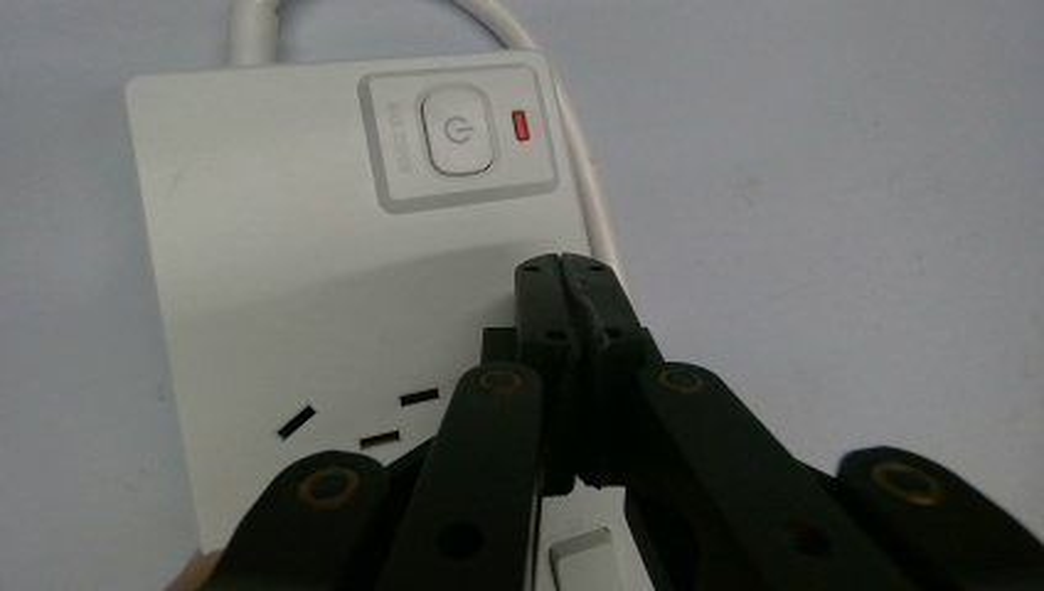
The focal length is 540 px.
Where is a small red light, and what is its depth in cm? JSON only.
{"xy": [520, 119], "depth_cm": 11.5}
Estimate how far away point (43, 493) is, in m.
0.108
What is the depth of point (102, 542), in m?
0.110
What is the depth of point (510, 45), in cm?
13.9
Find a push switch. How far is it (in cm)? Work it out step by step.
Position in the image: (454, 112)
Endpoints: (451, 90), (465, 175)
Size in pixels = √((465 − 451)² + (175 − 90)²) = 86 px
Actual size ≈ 1.8 cm
Depth = focal length × actual size ÷ size in pixels = 540 × 1.8 ÷ 86 = 11.3 cm
